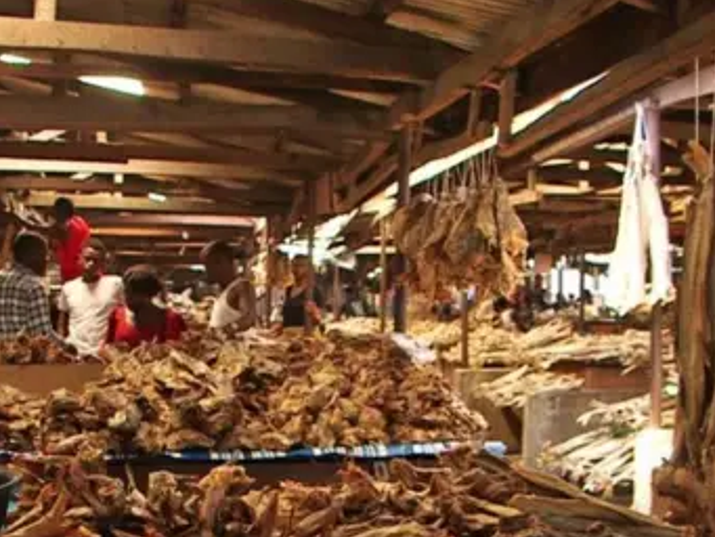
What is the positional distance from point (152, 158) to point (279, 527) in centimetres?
587

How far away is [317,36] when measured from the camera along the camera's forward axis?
5596mm

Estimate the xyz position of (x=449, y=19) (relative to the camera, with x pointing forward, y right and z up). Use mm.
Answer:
(4983, 478, 1301)

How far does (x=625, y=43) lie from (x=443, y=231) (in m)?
2.23

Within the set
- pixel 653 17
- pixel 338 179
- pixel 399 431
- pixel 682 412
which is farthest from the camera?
pixel 338 179

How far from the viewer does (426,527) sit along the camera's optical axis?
213cm

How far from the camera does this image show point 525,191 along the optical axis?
9555 mm

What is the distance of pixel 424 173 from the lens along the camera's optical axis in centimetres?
810

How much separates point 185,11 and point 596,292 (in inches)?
676

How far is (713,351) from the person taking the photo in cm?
254

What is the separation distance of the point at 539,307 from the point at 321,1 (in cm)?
1440

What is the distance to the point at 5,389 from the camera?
4753mm

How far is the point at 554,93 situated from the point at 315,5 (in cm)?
145

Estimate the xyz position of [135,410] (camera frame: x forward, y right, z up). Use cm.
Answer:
(429, -103, -66)

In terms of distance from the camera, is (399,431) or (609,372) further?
(609,372)

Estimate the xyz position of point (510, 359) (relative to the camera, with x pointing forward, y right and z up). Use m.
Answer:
(11.02, 1.76, -1.06)

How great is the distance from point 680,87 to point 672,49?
1.09 m

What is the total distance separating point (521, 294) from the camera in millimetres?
15109

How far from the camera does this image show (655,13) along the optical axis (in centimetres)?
375

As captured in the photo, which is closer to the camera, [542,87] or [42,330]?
[542,87]

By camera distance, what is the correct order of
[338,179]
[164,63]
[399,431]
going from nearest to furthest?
[399,431] < [164,63] < [338,179]

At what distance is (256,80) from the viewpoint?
20.4 feet
